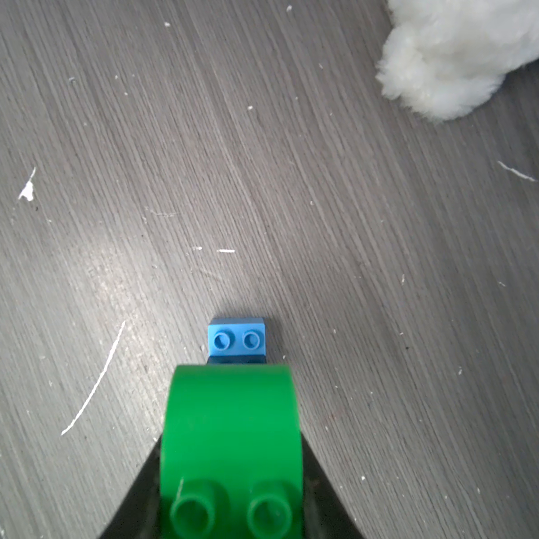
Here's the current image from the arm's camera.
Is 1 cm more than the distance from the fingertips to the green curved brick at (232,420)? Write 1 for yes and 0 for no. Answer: 0
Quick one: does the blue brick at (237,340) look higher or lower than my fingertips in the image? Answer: In the image, the blue brick at (237,340) appears higher than the fingertips.
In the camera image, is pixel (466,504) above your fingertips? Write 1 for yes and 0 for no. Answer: 0.
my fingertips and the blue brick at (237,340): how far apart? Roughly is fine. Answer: Something like 7 cm.
